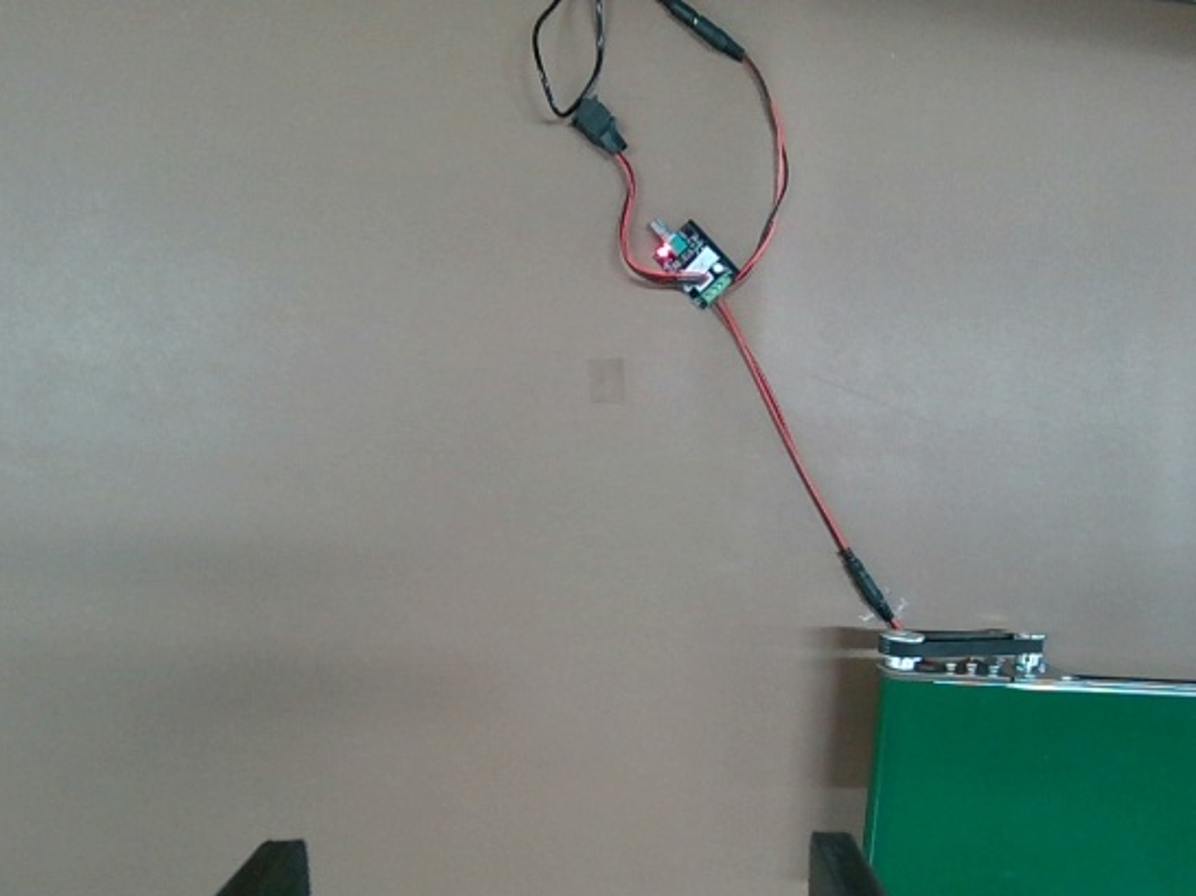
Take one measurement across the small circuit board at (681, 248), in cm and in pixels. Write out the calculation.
Actual span ≈ 6.4 cm
Edge pixels: (657, 222), (722, 292)
Span in pixels = √((722 - 657)² + (292 - 222)²) = 96 px
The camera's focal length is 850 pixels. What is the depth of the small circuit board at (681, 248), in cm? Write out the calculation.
Distance = focal length · actual span / span in pixels = 850 · 6.4 / 96 = 56.7 cm
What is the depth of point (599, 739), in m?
0.597
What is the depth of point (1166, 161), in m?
0.573
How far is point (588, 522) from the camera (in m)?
0.579
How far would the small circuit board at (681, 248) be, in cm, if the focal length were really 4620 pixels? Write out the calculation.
Distance = focal length · actual span / span in pixels = 4620 · 6.4 / 96 = 308.0 cm
